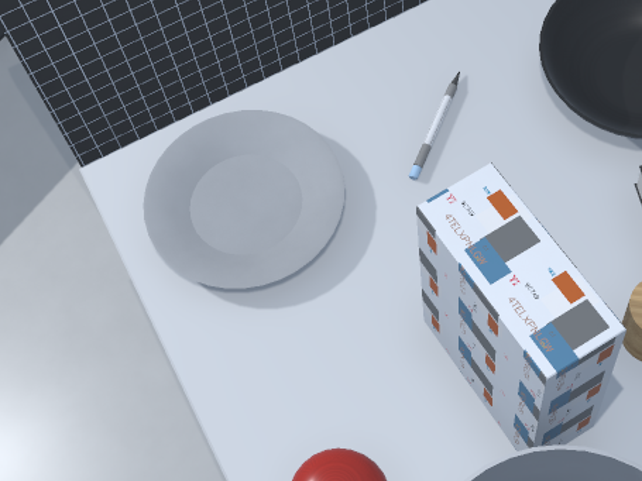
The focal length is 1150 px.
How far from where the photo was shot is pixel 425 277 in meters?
0.857

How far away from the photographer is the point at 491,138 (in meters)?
1.018

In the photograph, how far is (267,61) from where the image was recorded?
1388 mm

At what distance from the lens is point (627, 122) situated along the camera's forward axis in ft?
3.290

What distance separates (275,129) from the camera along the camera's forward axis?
3.377 feet

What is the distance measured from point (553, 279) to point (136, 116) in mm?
740

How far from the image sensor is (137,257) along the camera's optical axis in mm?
1002

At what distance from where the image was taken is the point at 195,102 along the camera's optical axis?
4.549ft

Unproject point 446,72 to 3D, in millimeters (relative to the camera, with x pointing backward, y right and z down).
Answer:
(-1054, 115, -154)

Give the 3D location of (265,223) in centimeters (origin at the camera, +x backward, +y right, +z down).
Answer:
(-99.9, -4.8, -1.5)

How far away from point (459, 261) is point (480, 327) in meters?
0.064

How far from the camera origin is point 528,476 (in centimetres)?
82.1
